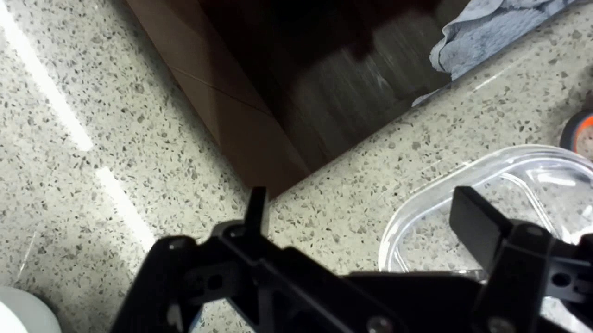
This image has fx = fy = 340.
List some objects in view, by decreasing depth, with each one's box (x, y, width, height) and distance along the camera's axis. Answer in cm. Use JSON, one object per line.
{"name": "gray towel", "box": [429, 0, 146, 80], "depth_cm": 31.3}
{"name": "clear plastic container", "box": [379, 145, 214, 187], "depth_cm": 22.7}
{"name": "white round object", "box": [0, 286, 62, 47], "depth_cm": 22.0}
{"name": "black and orange ring", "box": [559, 109, 34, 44], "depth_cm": 21.1}

